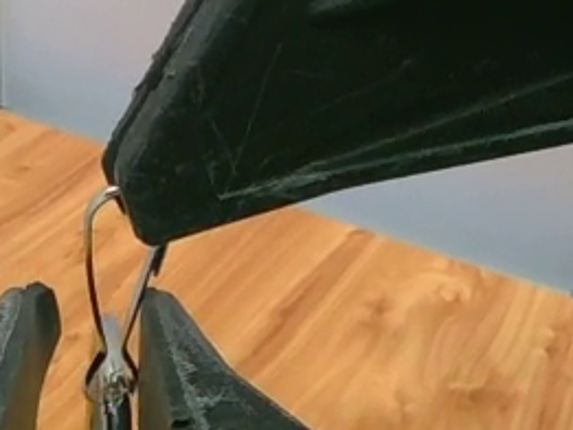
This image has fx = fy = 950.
the surface at <565, 411> range from camera: 0.664m.
the surface at <62, 3> distance to camera: 0.945m.
farther target (the surface at <196, 338>, the surface at <394, 288>): The surface at <394, 288>.
depth to the surface at <332, 264>: 0.779m.
the surface at <36, 376> depth estimate: 0.109m.
the surface at <424, 420> depth value: 0.635m.
